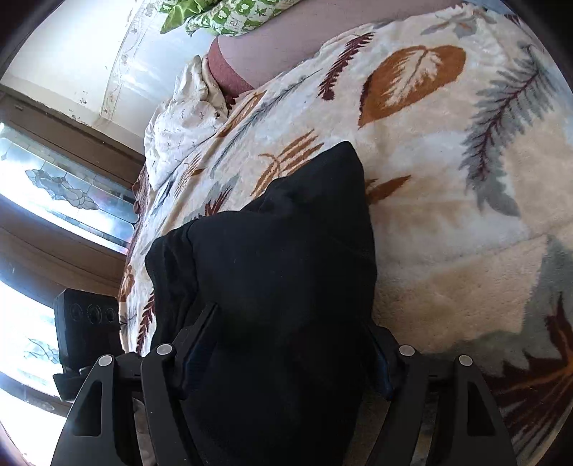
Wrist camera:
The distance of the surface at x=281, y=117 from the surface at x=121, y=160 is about 48.5in.
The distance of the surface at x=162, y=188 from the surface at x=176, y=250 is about 25.0in.
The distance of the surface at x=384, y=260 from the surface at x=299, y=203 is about 2.3in.
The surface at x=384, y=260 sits 4.4in from the camera.
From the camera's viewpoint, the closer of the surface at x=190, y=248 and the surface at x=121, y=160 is the surface at x=190, y=248.
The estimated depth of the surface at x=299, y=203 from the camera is 5.0in.
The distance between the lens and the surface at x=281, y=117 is 10.8in.
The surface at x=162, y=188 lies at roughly 25.9in from the camera.
